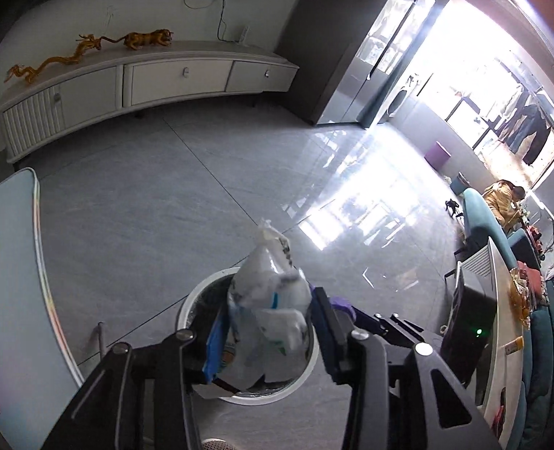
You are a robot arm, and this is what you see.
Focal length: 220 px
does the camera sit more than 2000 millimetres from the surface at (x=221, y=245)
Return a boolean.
False
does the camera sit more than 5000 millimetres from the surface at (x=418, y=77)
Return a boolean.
False
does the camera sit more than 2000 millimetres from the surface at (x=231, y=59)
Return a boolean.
False
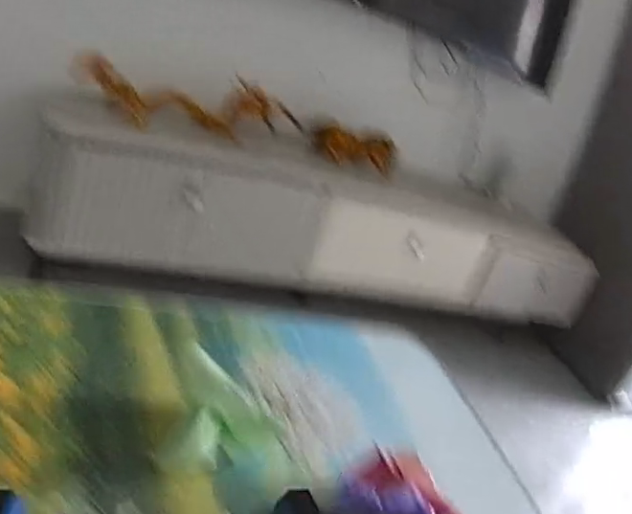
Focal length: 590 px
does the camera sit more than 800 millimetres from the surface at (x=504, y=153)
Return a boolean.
True
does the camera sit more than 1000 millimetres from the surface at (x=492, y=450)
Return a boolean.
False
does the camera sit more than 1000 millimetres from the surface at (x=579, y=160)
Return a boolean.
True
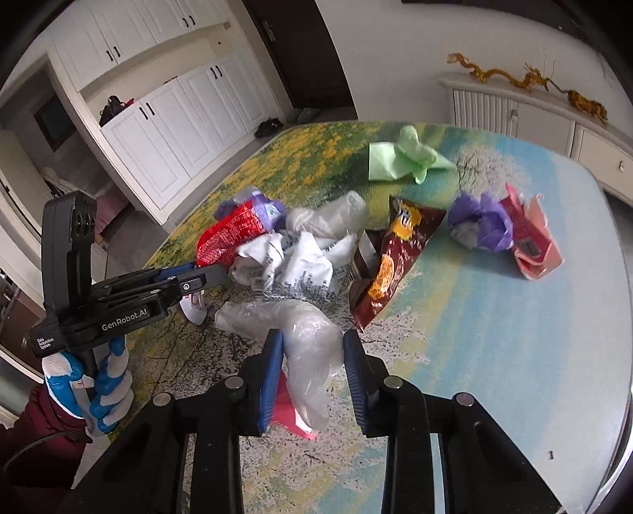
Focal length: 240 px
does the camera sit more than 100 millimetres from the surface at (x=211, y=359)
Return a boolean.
True
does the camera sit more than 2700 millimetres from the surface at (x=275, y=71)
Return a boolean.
False
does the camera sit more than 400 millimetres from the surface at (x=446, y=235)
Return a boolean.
False
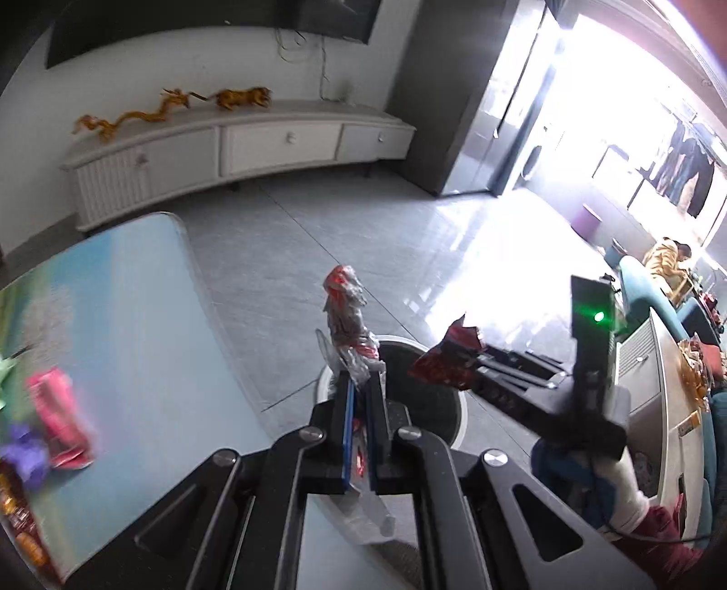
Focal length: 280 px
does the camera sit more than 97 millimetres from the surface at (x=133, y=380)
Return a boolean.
True
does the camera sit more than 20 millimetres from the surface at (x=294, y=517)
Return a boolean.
True
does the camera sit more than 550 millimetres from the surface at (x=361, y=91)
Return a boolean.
True
